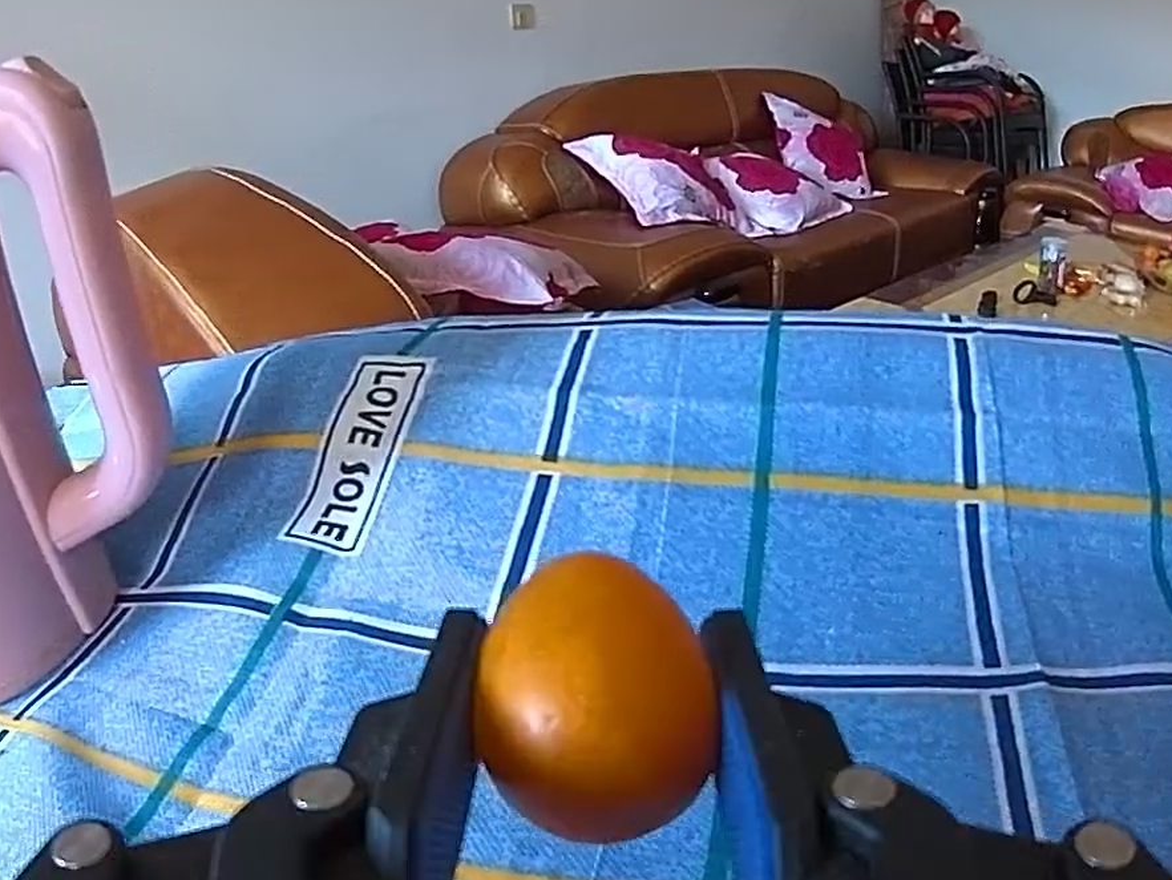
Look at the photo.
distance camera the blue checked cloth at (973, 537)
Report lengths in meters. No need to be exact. Approx. 0.26 m
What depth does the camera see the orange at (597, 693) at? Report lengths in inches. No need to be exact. Approx. 4 in
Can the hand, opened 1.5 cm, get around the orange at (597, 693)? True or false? False
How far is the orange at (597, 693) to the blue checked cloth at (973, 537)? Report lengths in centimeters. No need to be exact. Approx. 21 cm
